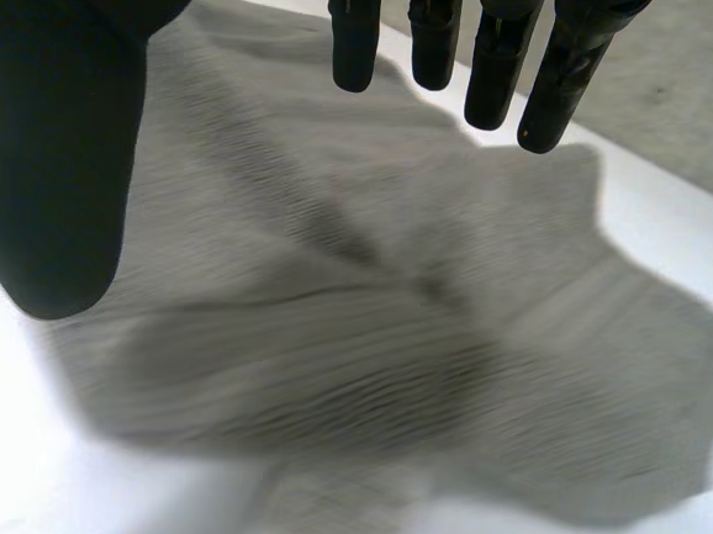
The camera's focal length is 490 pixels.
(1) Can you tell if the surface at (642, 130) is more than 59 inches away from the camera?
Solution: no
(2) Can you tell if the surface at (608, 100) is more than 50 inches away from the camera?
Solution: no
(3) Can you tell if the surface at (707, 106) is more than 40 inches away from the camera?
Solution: no
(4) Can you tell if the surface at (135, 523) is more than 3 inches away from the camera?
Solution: yes
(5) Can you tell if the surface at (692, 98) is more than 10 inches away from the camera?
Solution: yes
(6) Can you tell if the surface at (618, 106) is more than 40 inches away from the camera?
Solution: no
